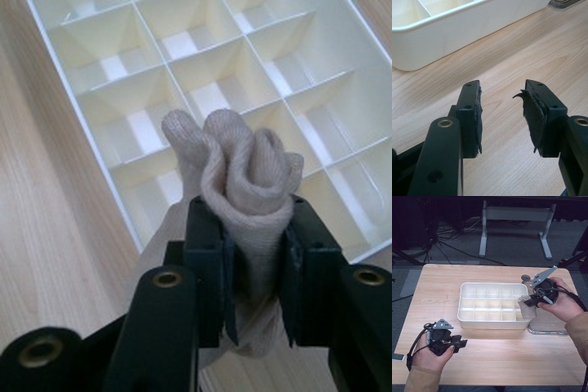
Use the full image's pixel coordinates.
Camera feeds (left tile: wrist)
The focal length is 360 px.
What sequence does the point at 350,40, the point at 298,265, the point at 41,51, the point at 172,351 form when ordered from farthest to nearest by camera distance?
the point at 41,51, the point at 350,40, the point at 298,265, the point at 172,351

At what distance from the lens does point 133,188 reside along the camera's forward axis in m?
0.273

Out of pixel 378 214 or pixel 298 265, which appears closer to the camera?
pixel 298 265

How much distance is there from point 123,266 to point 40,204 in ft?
0.256

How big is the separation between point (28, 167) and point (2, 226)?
47 millimetres

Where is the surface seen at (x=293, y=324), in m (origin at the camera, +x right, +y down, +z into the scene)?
(0.021, 0.028, 0.076)

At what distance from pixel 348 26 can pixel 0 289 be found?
0.307 metres

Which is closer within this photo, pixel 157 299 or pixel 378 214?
pixel 157 299

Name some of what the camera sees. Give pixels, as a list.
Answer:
- rolled beige sock (246, 185)

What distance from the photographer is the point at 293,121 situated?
246 mm

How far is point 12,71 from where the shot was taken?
29.8 cm

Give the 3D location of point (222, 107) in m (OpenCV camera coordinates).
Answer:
(0.023, -0.074, 0.295)

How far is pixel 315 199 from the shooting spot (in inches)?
10.24

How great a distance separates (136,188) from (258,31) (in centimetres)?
15.0

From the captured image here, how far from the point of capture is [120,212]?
27.0cm

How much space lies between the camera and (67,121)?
288 mm

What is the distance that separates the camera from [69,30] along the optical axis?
0.258m

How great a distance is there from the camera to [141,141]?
284 millimetres
